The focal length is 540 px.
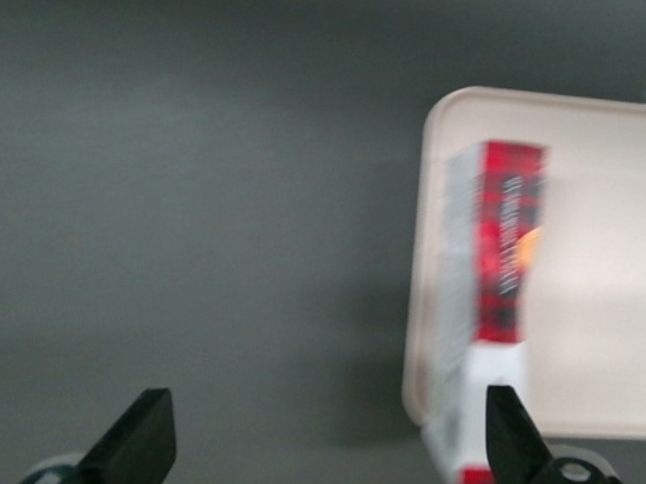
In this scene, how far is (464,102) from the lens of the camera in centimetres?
40.4

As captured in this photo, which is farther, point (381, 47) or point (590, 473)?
point (381, 47)

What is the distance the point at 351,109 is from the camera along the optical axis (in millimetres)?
404

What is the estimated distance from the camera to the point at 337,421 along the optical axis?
0.422 meters

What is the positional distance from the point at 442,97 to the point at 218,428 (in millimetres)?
307

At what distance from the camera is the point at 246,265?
1.351 ft

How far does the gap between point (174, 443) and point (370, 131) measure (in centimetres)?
29.7

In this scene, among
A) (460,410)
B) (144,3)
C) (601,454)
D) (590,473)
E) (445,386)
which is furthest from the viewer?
(601,454)

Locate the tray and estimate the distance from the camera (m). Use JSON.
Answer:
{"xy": [639, 297], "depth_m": 0.418}

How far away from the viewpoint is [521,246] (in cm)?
31.9

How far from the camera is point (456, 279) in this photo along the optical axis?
1.198 feet

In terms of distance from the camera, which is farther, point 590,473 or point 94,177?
point 94,177

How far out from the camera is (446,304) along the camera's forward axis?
0.388m

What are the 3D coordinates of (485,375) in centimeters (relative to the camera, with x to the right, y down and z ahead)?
(9.7, 8.0, 31.7)

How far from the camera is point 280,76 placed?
0.401 m

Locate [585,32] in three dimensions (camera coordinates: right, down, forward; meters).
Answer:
(0.209, -0.167, 0.402)

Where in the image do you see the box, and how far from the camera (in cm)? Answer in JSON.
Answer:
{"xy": [507, 240], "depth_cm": 31.9}

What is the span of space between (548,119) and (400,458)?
293 mm

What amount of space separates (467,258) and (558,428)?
19.0 cm
